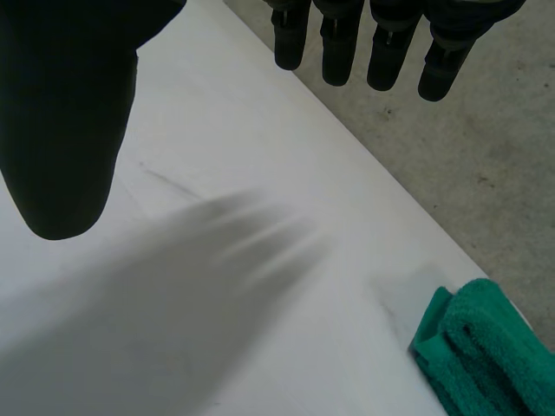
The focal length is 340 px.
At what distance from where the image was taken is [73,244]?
0.549ft

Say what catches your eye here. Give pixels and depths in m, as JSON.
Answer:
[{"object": "green cloth", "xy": [486, 355], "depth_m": 0.248}]

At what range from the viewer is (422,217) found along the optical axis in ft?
1.95

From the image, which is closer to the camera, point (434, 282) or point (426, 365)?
point (426, 365)

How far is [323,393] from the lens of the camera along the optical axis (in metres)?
0.20

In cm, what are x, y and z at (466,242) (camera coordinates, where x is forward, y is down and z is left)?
(61.7, 6.7, -34.8)

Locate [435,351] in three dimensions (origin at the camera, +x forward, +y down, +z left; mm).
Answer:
(262, 113, -125)

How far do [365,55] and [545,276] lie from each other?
498mm

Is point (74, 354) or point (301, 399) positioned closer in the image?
point (74, 354)

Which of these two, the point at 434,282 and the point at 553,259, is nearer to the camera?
the point at 434,282

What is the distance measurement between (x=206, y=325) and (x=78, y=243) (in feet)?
0.26

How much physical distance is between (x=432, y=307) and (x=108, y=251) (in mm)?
321

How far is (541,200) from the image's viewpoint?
54.9cm

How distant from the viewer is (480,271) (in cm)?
59.4

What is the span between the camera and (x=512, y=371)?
0.786 feet

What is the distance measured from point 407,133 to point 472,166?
0.12m

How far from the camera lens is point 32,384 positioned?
0.12 m

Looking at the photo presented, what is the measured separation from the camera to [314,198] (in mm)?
365
